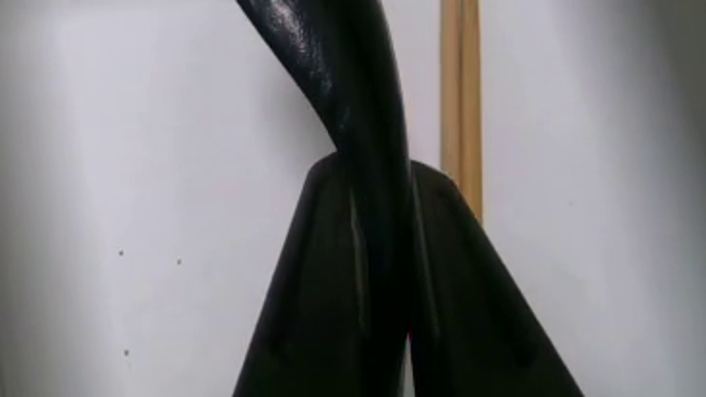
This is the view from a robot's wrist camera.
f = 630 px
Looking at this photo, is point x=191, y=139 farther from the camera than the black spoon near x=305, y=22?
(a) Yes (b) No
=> (a)
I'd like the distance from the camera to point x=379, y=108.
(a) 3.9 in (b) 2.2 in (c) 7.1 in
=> (a)
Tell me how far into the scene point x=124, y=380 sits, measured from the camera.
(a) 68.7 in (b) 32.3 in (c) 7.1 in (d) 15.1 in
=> (c)
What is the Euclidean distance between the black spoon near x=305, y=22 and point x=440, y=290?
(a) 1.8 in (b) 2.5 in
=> (a)
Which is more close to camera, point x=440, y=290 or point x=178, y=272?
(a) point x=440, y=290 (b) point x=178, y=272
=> (a)
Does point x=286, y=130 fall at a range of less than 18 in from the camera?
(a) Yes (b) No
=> (a)
